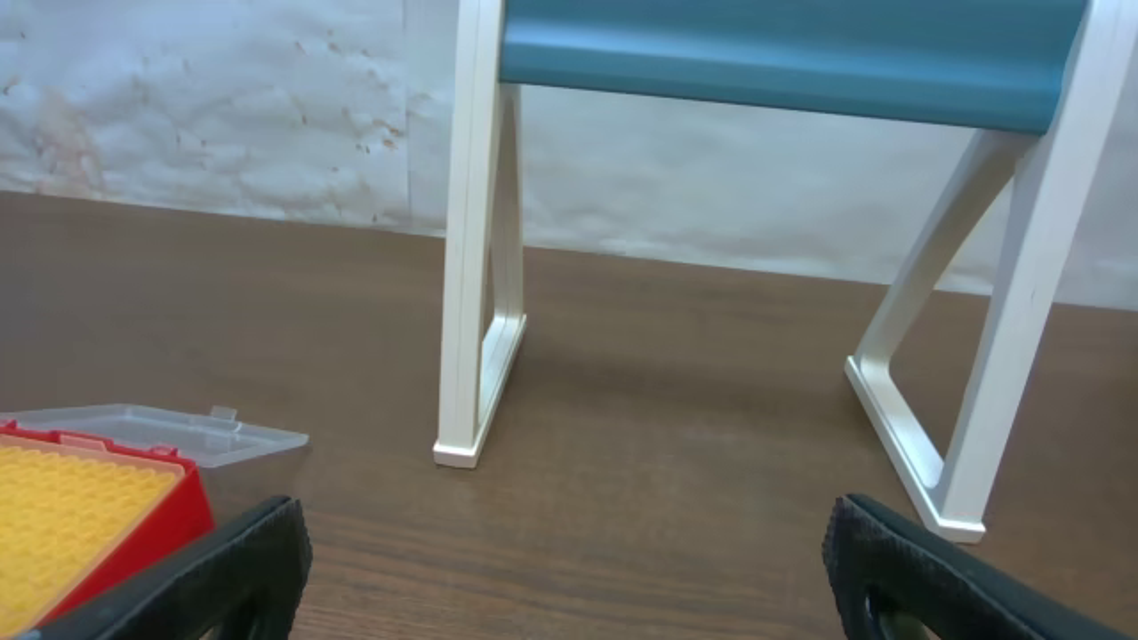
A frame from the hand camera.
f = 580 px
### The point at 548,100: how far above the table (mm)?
150 mm

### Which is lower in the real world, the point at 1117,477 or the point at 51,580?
the point at 1117,477

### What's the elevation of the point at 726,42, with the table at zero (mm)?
232 mm

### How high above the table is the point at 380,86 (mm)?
150 mm

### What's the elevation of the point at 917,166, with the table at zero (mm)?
121 mm

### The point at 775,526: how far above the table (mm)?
0 mm

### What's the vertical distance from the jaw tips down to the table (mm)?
174 mm

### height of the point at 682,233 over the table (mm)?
29 mm

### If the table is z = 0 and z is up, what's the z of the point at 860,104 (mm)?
213 mm

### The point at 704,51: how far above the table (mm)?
228 mm

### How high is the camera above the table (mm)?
251 mm

